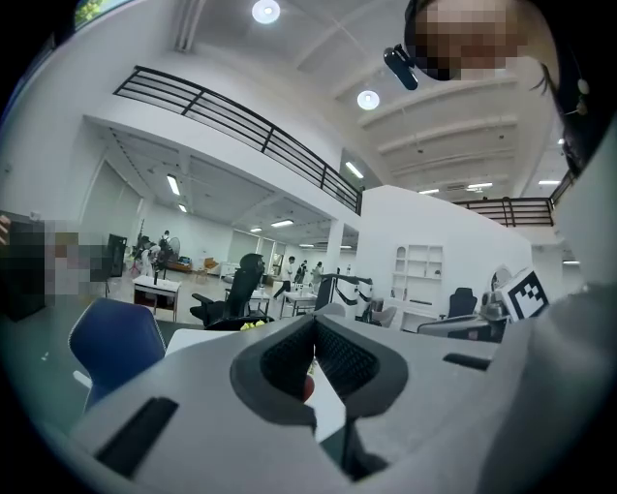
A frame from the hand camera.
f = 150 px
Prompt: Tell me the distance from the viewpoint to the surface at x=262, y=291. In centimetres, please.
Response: 237 centimetres.

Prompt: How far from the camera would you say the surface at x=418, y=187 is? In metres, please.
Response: 6.05 metres.

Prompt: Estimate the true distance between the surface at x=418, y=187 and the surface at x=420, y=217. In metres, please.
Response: 5.17 metres.

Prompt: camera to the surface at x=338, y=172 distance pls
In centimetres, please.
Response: 358 centimetres.

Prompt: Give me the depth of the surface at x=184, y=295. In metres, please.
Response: 2.91 metres.

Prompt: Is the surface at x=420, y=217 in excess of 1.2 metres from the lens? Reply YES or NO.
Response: YES.

